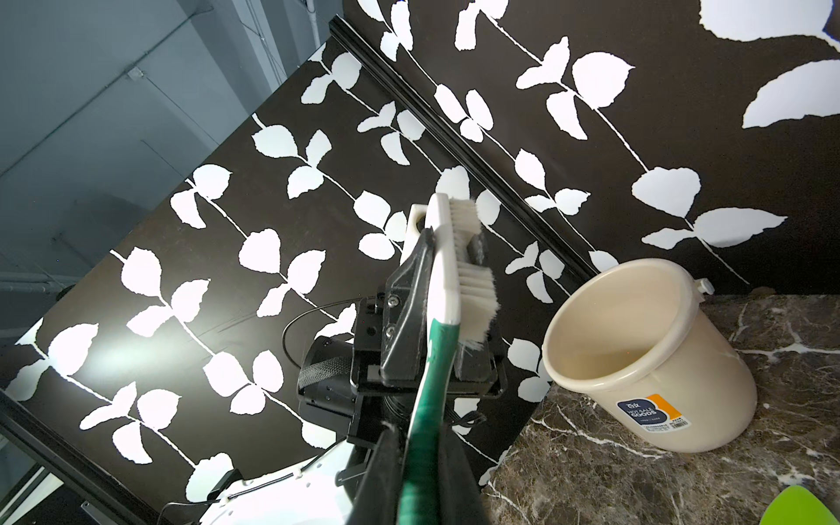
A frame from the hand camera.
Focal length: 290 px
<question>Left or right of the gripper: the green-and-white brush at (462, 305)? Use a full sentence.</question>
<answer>Compared with the jaws, the green-and-white brush at (462, 305) is off to the right.</answer>
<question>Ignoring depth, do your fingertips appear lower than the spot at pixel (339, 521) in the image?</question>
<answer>No.</answer>
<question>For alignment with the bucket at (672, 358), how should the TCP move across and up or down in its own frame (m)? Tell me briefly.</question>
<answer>It's 0.276 m to the right and 0.134 m down.</answer>
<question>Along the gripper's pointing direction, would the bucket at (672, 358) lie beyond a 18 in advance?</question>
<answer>No.</answer>
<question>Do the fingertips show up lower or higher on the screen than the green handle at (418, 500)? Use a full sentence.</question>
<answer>In the image, the fingertips appear higher than the green handle at (418, 500).</answer>
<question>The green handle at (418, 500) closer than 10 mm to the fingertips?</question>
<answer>No.</answer>
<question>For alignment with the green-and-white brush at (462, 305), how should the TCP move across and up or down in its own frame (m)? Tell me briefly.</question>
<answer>You'd move 0.018 m to the right and 0.020 m up.</answer>
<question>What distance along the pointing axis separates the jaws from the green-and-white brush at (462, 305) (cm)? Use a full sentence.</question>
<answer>Ignoring sideways offset, the green-and-white brush at (462, 305) is ahead of the fingertips along the gripper's axis by 4.2 cm.</answer>
